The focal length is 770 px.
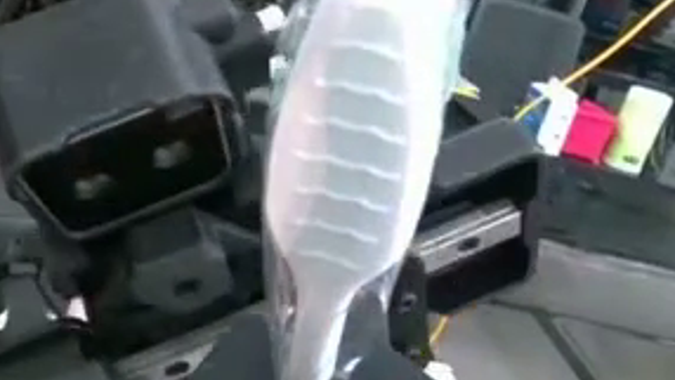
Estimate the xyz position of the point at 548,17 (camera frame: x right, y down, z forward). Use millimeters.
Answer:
(805, -671, 3141)

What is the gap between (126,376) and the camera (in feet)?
0.563

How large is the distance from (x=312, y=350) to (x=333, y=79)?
3.0 cm

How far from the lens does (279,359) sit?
0.278 ft

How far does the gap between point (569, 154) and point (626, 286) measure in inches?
67.91

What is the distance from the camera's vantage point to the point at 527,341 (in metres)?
3.073

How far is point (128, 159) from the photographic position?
15.3 cm

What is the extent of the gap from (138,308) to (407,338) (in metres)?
0.065

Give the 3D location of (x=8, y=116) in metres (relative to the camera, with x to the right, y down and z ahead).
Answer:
(-0.064, -0.014, 0.142)

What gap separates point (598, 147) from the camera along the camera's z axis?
7.407 feet

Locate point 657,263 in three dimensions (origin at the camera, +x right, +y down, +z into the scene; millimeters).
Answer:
(1564, 368, 4042)

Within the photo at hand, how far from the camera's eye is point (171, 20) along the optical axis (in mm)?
154

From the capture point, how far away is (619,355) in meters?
3.182

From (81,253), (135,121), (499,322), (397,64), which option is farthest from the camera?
(499,322)

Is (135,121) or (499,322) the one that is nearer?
(135,121)

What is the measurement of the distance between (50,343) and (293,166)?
4.47 inches

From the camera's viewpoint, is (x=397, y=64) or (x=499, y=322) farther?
(x=499, y=322)

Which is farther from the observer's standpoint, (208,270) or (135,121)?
(208,270)

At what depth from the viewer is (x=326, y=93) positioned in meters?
0.074

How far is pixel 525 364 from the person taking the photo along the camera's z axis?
2.871 metres

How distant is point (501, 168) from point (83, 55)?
98 millimetres

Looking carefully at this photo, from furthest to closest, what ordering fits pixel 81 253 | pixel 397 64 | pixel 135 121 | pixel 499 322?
pixel 499 322
pixel 81 253
pixel 135 121
pixel 397 64

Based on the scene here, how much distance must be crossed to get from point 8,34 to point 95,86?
0.024 metres
